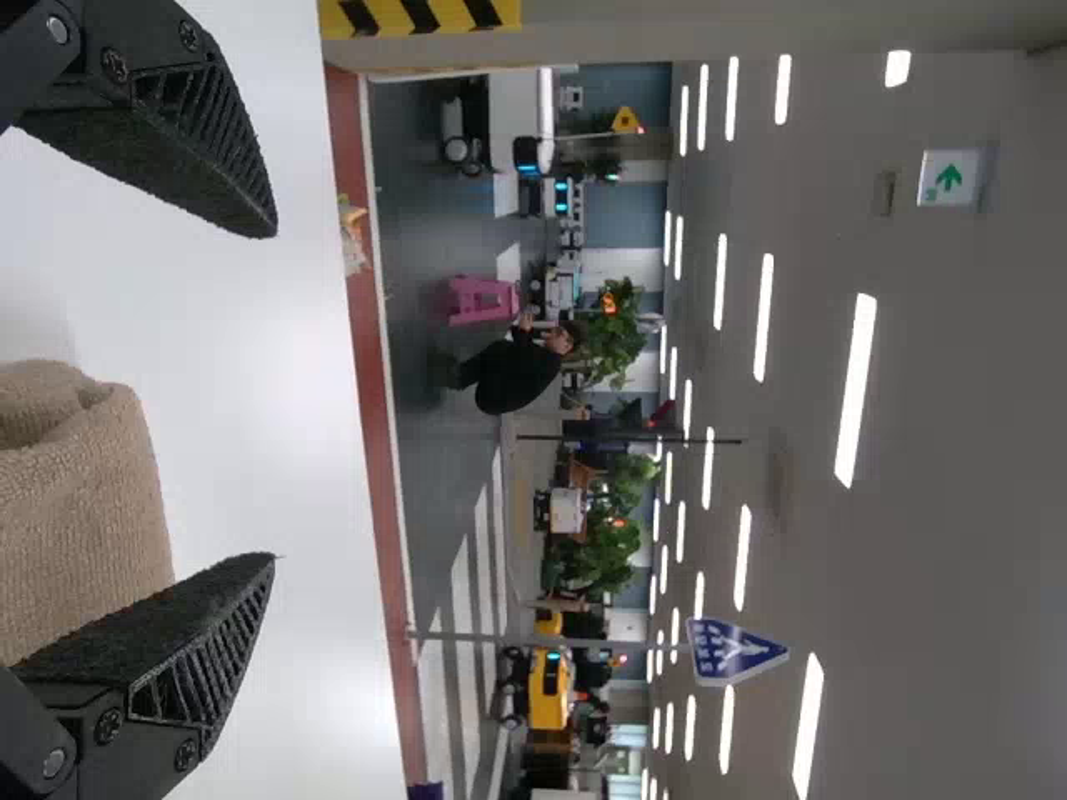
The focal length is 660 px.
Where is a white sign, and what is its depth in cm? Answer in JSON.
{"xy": [951, 182], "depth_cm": 278.6}
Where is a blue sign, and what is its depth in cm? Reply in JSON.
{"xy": [731, 654], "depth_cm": 335.5}
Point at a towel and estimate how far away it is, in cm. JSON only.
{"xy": [84, 525], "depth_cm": 22.6}
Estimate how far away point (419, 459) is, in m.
3.926
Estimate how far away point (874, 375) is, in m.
3.983
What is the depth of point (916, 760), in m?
3.432
